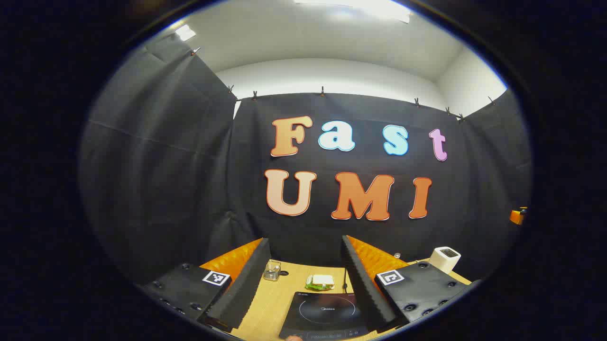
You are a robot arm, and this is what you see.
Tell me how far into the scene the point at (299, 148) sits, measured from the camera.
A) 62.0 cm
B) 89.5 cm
B)
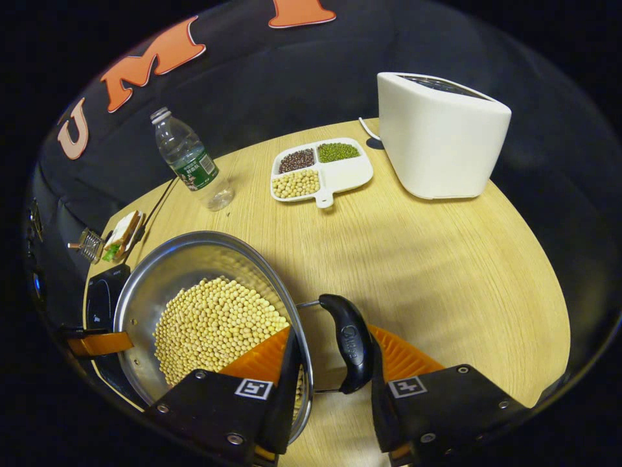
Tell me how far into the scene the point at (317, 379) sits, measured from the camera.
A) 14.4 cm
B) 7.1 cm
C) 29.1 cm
A)
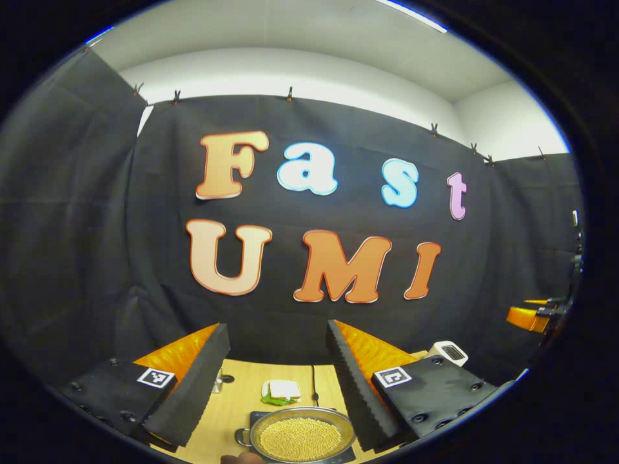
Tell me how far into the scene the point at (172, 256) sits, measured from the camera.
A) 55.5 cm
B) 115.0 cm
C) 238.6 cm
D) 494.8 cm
A)
